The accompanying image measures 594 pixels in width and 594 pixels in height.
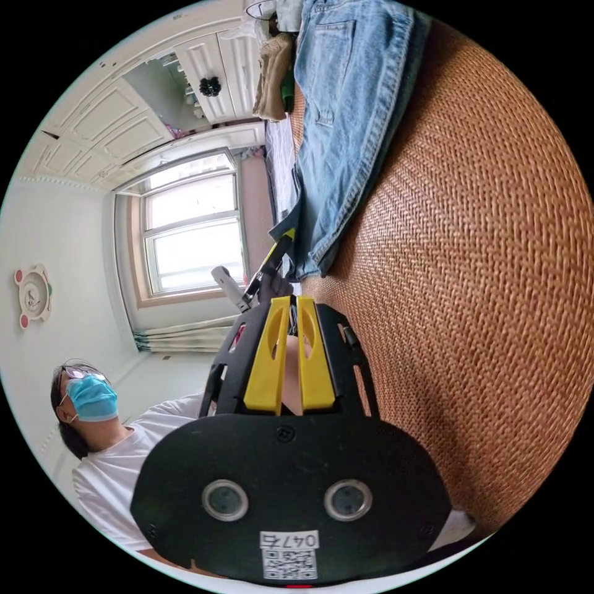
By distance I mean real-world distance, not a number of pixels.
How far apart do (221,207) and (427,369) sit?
108.51 inches

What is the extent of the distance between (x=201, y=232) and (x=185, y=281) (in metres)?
0.79

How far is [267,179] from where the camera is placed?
1873mm

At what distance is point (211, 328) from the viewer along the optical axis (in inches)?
81.32

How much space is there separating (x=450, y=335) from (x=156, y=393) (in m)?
2.37

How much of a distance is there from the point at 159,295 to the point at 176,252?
0.72 m

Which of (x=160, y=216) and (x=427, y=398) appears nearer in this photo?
(x=427, y=398)

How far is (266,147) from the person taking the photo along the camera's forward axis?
1546mm

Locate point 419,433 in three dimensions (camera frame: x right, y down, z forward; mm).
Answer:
(98, 107, 100)

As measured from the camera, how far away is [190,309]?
2162mm

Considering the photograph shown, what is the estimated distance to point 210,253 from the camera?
2363mm

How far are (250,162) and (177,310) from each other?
7.348 feet

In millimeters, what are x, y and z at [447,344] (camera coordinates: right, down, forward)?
(92, 26, 85)

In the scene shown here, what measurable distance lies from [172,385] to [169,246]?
2.06 meters

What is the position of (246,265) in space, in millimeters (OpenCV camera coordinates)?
(-683, -471, 2138)

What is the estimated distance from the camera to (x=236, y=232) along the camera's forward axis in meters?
2.31

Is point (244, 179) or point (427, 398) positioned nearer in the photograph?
point (427, 398)

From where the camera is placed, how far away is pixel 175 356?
81.82 inches

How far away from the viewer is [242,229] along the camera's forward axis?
2020mm

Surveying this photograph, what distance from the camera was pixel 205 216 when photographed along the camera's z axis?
213.0 centimetres
